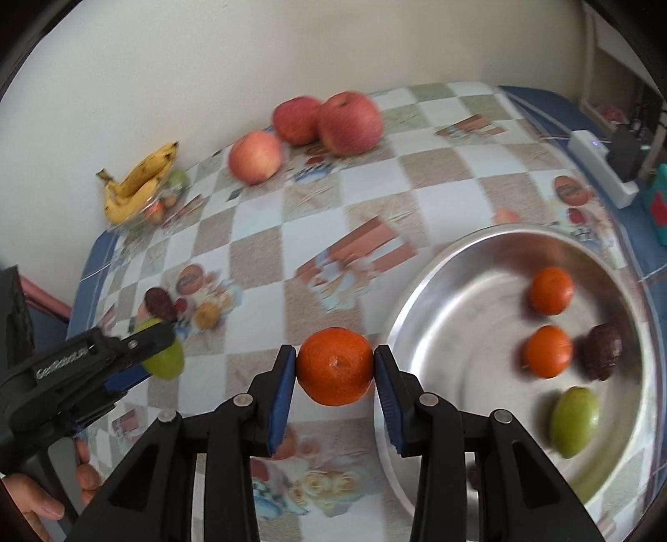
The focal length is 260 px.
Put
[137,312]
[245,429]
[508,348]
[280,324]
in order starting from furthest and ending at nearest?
1. [137,312]
2. [280,324]
3. [508,348]
4. [245,429]

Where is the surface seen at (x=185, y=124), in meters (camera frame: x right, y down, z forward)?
(-0.264, -0.293, 0.336)

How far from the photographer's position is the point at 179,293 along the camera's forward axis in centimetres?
27.4

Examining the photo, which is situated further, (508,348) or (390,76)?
(390,76)

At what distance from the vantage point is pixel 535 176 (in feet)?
0.59

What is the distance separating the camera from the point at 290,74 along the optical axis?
29.3 cm

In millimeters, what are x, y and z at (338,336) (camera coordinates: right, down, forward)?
(3, 23, 117)

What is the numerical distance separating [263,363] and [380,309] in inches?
4.25

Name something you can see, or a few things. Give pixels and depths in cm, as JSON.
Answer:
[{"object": "steel tray", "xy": [417, 317], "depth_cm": 16.2}]

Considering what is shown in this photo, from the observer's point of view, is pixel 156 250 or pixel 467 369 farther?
pixel 156 250

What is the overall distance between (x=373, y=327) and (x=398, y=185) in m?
0.14

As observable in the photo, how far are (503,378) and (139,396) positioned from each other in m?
0.38

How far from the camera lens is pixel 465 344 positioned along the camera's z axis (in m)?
0.16

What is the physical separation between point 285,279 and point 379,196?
117 millimetres

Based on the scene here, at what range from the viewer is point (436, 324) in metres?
0.17

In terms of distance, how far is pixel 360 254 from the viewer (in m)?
0.21

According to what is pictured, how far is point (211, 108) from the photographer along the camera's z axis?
1.059ft

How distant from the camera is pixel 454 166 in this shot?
0.21 metres
